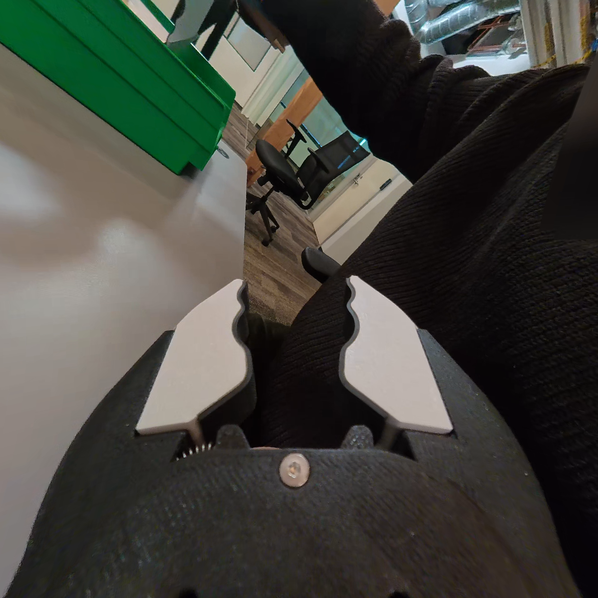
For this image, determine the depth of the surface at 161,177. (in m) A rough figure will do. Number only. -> 0.29
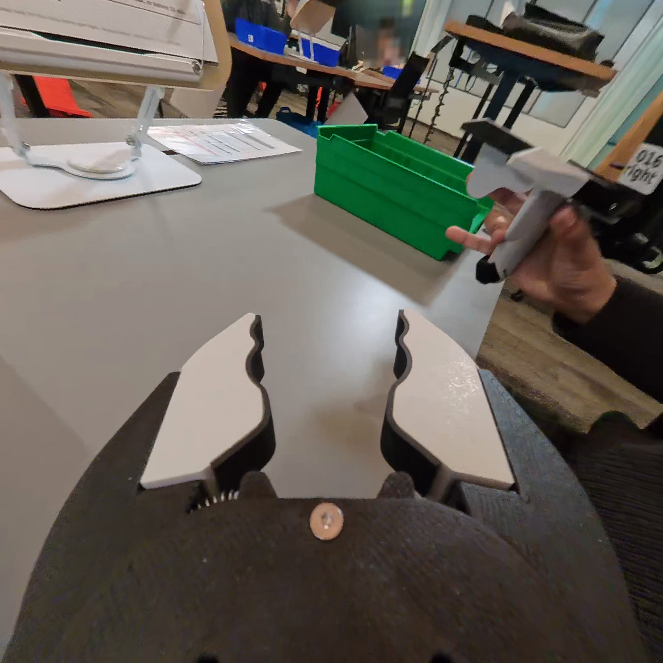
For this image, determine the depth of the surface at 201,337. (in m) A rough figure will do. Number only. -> 0.24
